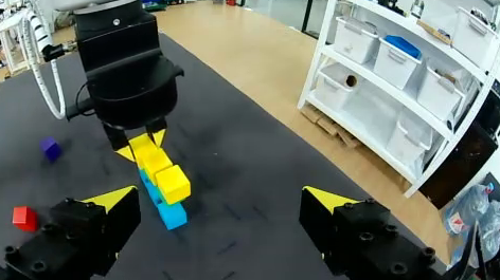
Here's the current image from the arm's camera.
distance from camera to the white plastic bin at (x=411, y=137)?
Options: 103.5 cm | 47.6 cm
103.5 cm
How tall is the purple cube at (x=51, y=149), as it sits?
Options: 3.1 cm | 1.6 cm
3.1 cm
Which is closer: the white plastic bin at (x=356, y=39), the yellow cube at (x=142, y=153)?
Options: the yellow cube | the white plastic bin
the yellow cube
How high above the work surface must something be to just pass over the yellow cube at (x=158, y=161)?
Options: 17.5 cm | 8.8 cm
8.8 cm
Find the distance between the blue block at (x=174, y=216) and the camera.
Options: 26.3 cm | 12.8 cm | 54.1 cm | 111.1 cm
26.3 cm
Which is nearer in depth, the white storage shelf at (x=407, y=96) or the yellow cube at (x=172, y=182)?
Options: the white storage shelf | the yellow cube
the yellow cube
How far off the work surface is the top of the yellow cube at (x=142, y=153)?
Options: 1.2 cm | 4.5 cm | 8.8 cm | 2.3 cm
8.8 cm
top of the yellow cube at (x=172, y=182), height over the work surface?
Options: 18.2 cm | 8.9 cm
8.9 cm
